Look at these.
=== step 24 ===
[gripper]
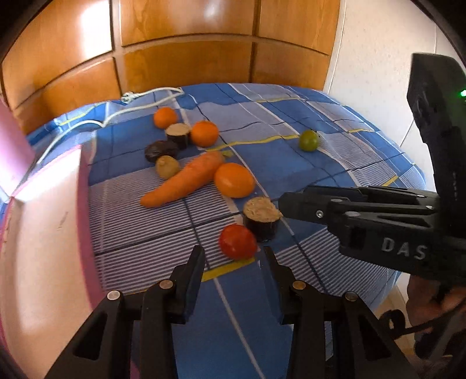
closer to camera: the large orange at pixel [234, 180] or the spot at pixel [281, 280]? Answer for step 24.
the spot at pixel [281, 280]

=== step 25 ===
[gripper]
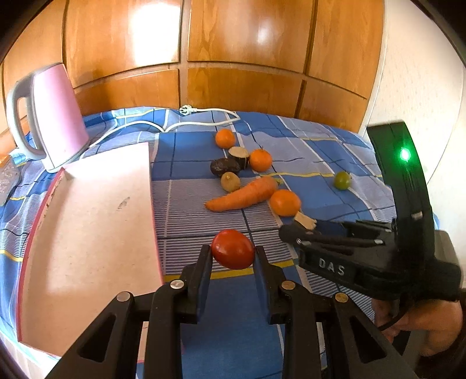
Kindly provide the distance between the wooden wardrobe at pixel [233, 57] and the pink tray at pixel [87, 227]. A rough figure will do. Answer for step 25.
51 cm

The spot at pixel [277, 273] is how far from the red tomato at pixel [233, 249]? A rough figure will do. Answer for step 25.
3 cm

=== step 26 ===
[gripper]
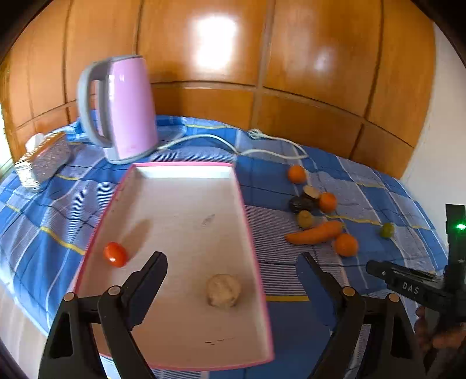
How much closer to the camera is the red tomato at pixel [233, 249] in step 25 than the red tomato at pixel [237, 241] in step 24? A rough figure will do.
2 cm

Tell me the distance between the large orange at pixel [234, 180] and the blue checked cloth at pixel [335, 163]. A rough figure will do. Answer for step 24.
16 cm

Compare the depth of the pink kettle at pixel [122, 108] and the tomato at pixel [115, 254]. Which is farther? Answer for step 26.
the pink kettle

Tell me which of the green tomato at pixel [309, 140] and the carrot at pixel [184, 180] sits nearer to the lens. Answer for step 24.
the carrot

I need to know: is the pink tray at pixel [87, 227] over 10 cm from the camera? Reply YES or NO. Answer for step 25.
YES

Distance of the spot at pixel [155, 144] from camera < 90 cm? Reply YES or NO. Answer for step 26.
YES

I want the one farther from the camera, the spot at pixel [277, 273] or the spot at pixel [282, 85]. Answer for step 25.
the spot at pixel [282, 85]

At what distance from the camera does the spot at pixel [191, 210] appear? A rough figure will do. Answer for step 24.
16 cm

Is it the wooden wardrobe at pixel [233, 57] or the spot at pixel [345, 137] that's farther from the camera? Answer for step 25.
the spot at pixel [345, 137]

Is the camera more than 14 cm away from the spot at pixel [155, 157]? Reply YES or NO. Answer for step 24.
YES

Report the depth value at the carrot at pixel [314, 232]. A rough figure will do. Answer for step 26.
23 cm

